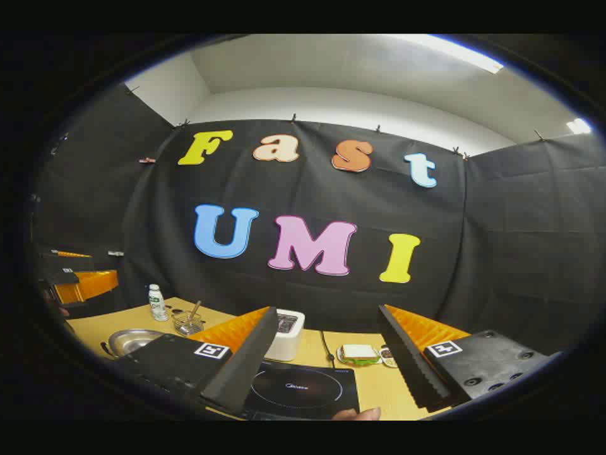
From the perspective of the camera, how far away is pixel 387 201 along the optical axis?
32.12 inches

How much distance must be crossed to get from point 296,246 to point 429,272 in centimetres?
66.2

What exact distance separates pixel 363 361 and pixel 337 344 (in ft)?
0.62

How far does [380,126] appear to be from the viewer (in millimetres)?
874

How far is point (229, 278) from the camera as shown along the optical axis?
34.23 inches

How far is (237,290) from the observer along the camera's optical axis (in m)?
0.86

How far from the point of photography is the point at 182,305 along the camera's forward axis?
80.8 centimetres

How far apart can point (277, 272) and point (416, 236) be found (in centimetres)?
67.4

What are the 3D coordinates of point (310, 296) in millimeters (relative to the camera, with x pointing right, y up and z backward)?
(27, -345, -807)

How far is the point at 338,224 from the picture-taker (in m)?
0.83

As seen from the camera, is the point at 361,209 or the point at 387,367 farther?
the point at 361,209

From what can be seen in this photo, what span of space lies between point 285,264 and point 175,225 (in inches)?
25.57

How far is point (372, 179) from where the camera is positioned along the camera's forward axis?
2.747ft

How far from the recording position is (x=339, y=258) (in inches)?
31.90

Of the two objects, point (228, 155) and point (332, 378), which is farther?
point (228, 155)

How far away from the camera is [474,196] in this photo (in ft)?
2.29

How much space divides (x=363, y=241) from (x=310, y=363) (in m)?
0.61

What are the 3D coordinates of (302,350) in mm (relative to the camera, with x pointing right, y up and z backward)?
(-19, -517, -573)

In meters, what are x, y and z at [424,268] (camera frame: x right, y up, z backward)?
(0.576, -0.216, -0.757)

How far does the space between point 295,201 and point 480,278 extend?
104.5 cm

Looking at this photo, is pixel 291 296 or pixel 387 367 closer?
pixel 387 367
